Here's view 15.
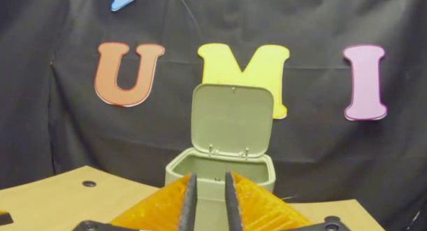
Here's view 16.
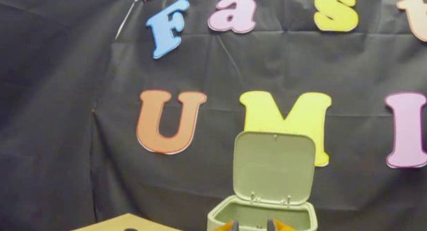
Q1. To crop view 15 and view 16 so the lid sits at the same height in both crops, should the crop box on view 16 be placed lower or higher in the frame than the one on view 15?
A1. Lower

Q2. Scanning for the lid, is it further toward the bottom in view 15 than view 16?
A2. No

